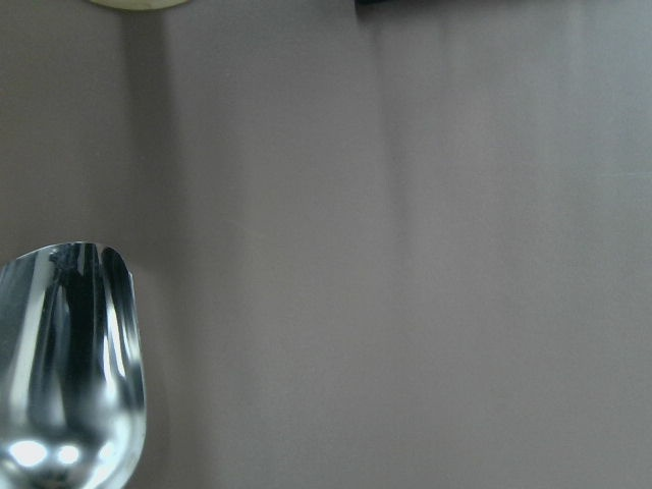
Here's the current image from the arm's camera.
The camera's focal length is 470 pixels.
| estimated 3D distance, the surface at column 420, row 43 to the surface at column 633, row 182 | 16.3 cm. |
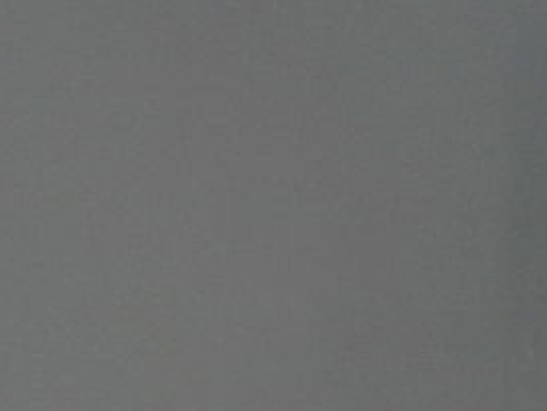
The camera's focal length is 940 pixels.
| estimated 3D distance, the surface at column 33, row 177 to the surface at column 284, row 47 | 10.3 cm. |
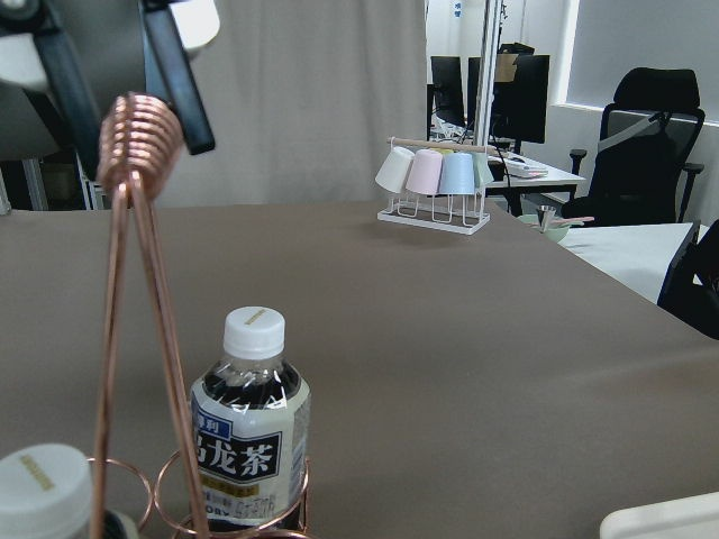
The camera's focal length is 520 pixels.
| estimated 3D distance, the surface at column 51, row 76 to the surface at column 27, row 46 | 2.2 cm. |
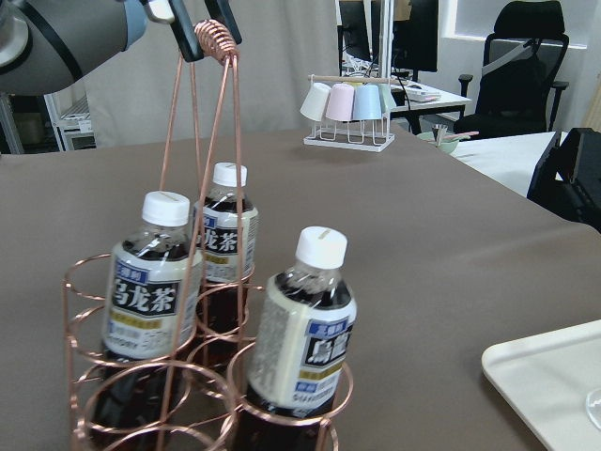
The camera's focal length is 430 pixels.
| estimated 3D distance, the surface at column 188, row 298 to the surface at column 509, row 355 | 35.4 cm. |
